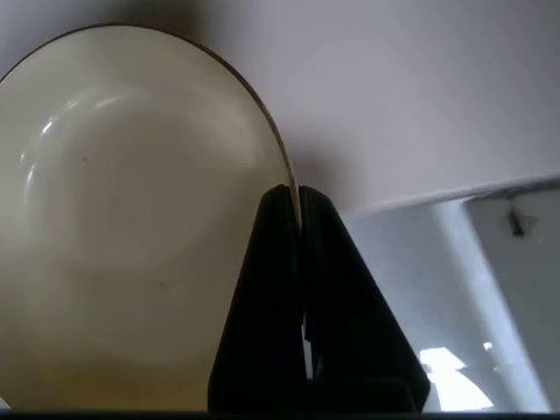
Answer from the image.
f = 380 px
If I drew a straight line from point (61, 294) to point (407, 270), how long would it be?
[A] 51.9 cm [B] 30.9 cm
[A]
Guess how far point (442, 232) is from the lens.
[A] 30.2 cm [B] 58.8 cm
[B]
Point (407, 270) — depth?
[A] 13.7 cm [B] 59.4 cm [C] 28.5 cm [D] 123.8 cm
[B]
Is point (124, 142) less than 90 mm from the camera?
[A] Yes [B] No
[B]
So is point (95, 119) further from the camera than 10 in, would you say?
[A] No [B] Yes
[A]
